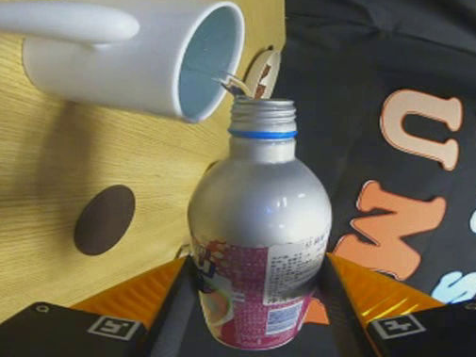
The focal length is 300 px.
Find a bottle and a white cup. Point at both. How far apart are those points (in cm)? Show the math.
Bottle: at (260, 215), depth: about 10.6 cm
White cup: at (130, 50), depth: about 9.1 cm
Gap in the image plane: about 7.8 cm
Depth gap = 10.6 - 9.1 = 1.5 cm
Total distance = sqrt(gap in the image plane^2 + depth gap^2) = sqrt(7.8^2 + 1.5^2) = 7.9 cm
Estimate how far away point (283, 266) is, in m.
0.11
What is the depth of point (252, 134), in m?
0.11
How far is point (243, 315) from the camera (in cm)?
11.7
